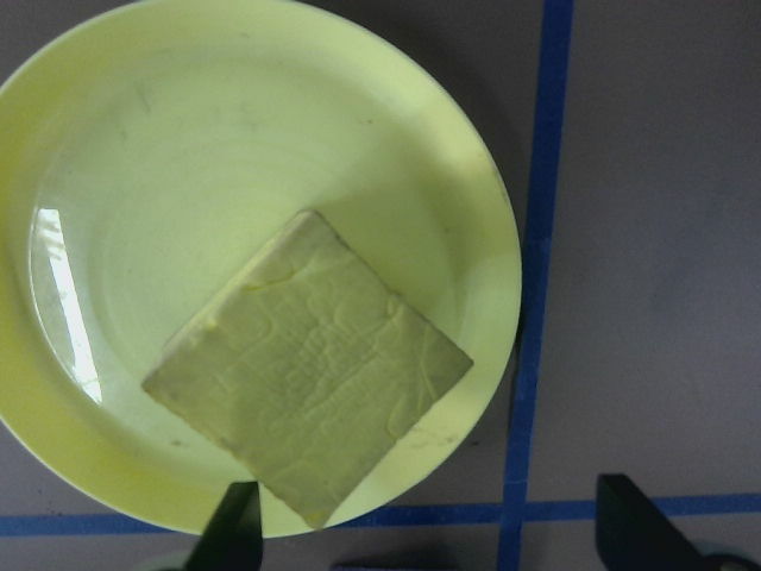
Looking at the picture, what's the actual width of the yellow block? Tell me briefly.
A gripper closing on the yellow block needs an opening of about 0.065 m.
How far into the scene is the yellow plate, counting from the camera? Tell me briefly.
The z-distance from the camera to the yellow plate is 0.180 m.
